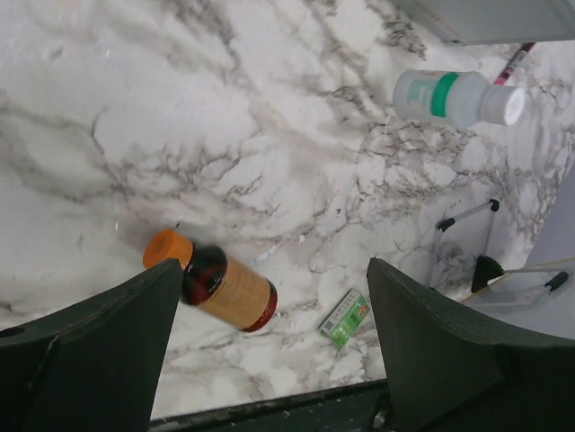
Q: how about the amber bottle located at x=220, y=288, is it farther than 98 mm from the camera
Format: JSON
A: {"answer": true}
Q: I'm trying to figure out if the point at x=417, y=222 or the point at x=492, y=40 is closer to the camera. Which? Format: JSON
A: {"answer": "point at x=492, y=40"}
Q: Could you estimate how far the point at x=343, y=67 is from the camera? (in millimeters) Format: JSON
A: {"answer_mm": 284}
